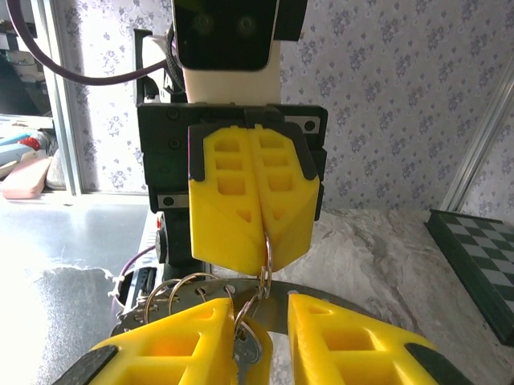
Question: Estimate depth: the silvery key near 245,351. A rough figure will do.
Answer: 4 in

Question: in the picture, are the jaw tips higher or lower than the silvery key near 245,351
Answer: higher

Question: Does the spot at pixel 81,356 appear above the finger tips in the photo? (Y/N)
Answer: N

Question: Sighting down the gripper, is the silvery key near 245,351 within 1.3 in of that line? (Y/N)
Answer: Y

